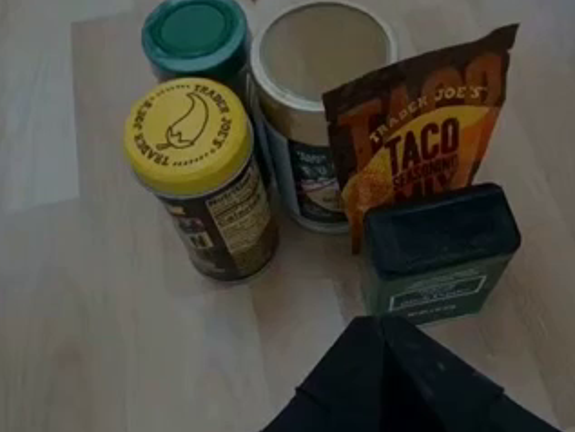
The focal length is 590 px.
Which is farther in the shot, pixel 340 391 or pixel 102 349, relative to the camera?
pixel 102 349

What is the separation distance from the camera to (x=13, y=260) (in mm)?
336

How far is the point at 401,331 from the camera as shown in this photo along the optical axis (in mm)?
95

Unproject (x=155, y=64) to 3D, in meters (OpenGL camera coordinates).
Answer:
(-0.054, 0.062, -0.248)

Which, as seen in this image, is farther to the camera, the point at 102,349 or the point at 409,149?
the point at 102,349

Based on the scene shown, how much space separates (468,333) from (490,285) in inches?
1.69

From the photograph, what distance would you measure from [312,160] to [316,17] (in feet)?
0.192

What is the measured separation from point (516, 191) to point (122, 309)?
0.225 m

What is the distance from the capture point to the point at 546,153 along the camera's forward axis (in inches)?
13.06

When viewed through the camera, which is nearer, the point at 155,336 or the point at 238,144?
the point at 238,144

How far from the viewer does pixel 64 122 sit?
376 mm

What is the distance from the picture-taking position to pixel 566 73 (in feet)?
1.167

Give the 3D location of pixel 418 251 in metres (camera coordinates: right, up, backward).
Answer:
(0.051, -0.014, -0.225)

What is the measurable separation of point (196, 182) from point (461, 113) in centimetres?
11.3

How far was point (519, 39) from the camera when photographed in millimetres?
371

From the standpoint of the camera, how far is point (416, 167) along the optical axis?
0.850ft

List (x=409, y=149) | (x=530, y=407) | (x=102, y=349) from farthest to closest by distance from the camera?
(x=102, y=349), (x=530, y=407), (x=409, y=149)

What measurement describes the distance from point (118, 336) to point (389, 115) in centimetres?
18.1

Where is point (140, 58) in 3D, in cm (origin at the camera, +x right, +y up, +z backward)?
(-9.5, 10.2, -39.3)

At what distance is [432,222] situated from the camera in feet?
0.756

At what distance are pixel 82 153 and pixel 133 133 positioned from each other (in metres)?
0.149

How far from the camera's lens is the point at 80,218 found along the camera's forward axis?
1.126 feet

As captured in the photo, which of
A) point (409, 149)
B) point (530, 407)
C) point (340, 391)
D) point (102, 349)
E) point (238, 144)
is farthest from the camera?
point (102, 349)
